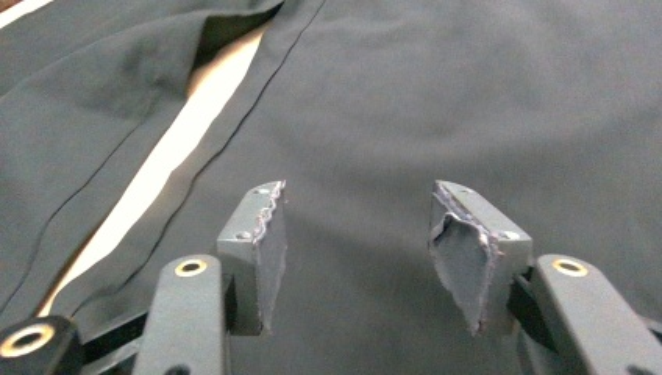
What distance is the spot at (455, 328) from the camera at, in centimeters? 13.1
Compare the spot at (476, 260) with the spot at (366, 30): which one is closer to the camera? spot at (476, 260)
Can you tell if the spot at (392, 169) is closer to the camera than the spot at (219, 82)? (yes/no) yes
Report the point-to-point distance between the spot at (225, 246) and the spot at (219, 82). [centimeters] 18.7
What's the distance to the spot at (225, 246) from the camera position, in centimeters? 7.1
